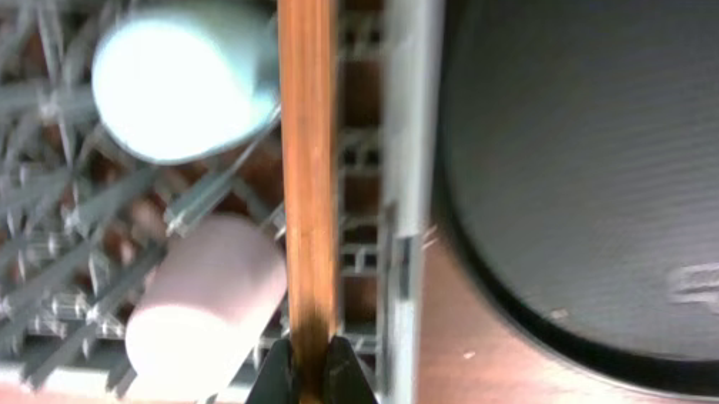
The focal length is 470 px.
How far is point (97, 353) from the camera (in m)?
0.35
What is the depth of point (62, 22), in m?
0.27
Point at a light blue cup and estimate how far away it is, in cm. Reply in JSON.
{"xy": [180, 77], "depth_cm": 17.3}
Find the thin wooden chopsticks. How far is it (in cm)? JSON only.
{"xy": [304, 157], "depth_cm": 8.4}
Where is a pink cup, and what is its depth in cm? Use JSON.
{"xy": [208, 306], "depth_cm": 21.6}
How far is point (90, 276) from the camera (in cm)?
33.5
